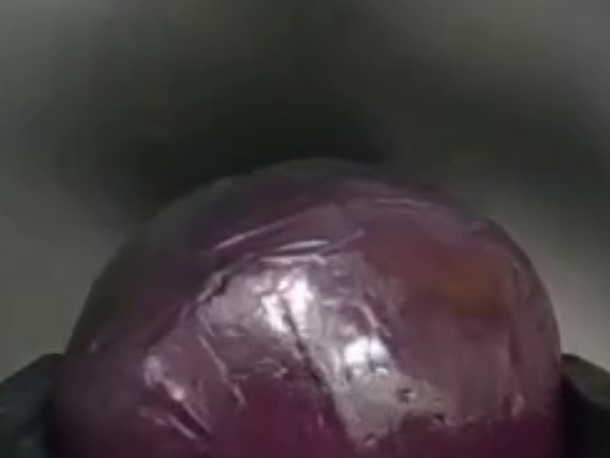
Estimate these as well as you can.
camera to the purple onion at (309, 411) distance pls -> 3 in
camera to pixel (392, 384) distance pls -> 3 in
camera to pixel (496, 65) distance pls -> 6 in
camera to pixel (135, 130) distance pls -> 6 in
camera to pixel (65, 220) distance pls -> 6 in
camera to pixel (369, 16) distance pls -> 6 in
